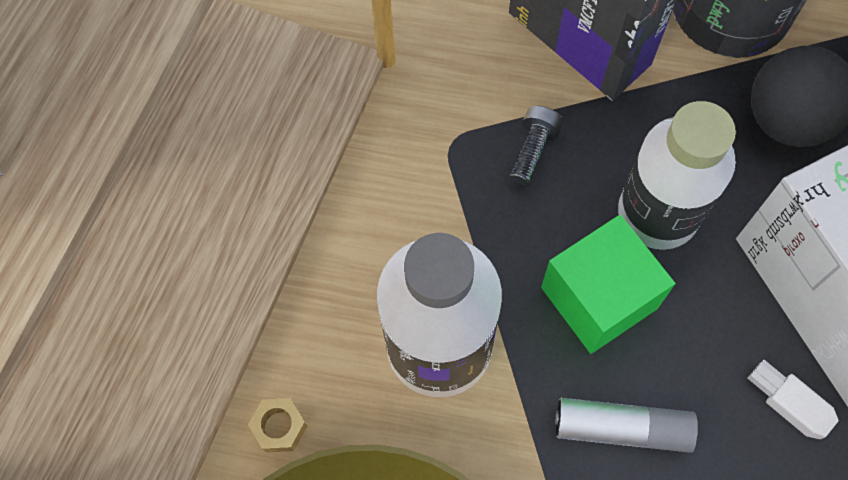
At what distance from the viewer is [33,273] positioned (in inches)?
12.14

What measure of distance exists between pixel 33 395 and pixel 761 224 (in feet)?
1.305

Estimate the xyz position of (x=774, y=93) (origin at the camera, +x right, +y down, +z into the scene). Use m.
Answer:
(0.192, -0.080, 0.558)

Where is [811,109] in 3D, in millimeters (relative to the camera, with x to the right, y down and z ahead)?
(209, -70, 549)

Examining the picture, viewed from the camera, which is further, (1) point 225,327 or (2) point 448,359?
(1) point 225,327

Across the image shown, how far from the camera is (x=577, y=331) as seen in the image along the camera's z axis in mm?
553

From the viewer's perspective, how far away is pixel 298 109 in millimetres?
600

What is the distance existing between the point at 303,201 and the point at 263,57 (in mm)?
98

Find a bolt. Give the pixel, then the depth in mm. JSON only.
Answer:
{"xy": [535, 140], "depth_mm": 582}

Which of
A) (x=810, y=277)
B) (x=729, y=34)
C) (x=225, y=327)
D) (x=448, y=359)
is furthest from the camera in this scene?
(x=729, y=34)

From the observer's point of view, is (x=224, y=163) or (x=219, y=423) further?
(x=224, y=163)

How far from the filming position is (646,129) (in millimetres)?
601

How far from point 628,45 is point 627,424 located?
7.94 inches

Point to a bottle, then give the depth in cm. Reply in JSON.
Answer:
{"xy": [679, 175], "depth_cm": 49.9}

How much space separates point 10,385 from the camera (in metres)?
0.545

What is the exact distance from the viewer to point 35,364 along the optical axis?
54.9cm

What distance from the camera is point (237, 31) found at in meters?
0.619

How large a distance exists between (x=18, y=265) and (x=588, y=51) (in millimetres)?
372

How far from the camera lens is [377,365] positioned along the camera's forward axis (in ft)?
1.819
